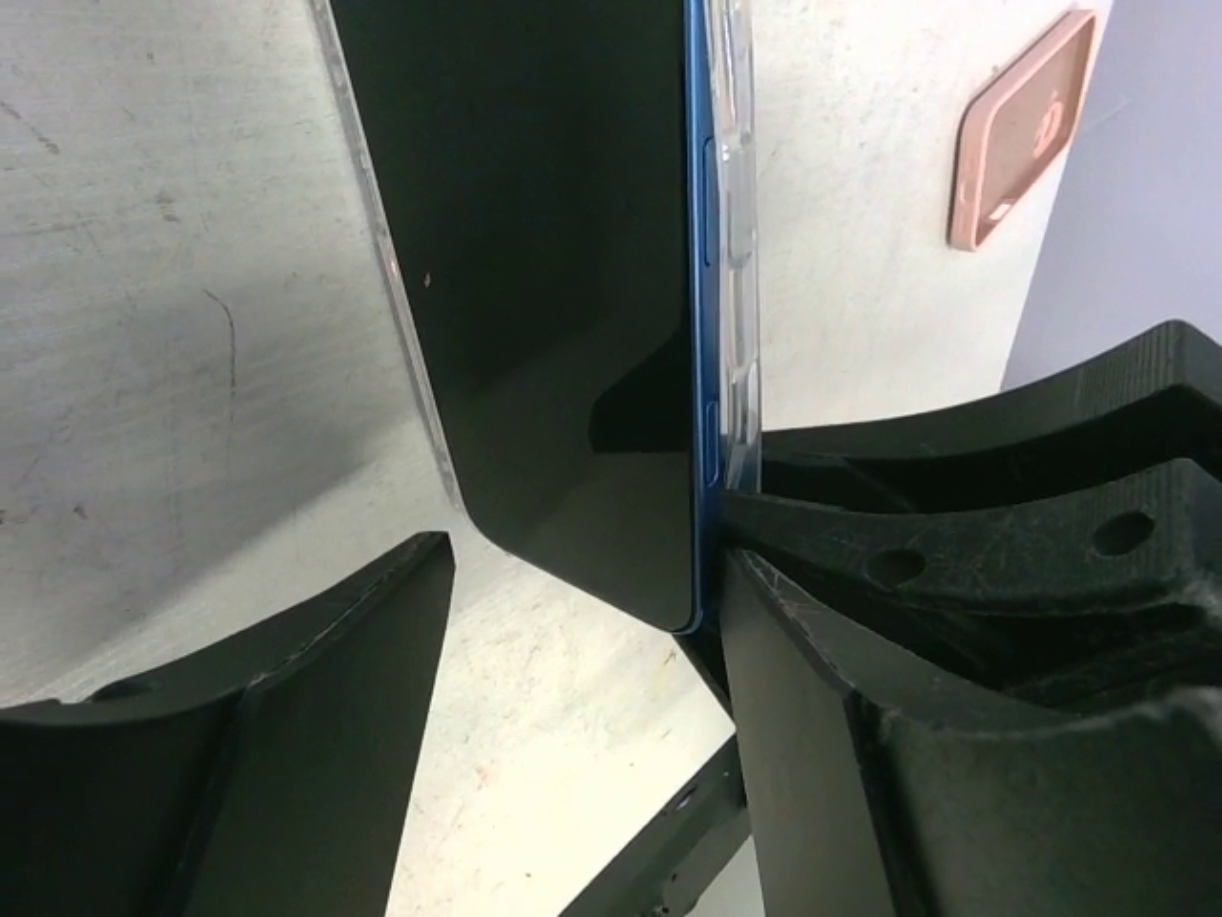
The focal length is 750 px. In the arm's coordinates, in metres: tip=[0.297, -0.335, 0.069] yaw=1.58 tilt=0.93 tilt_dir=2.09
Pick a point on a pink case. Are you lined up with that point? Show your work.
Pink case: at (1022, 134)
Spot straight below the gripper: (420, 470)
Gap right in the picture ≈ 0.372 m
Gap up in the picture ≈ 0.059 m
Picture right, in the arm's axes = (cos(yaw), sin(yaw)) = (cos(1.58), sin(1.58)) = (-0.009, 1.000)
Picture up, in the arm's axes = (-sin(yaw), cos(yaw)) = (-1.000, -0.009)
Move = gap right * picture right + gap up * picture up = 0.372 * (-0.009, 1.000) + 0.059 * (-1.000, -0.009) = (-0.062, 0.371) m
Goal = tip + move = (0.297, -0.335) + (-0.062, 0.371) = (0.235, 0.036) m
Distance to move = sqrt((-0.062)^2 + 0.371^2) = 0.376 m
Lined up (within 0.02 m)? 0.376 >= 0.02, so no
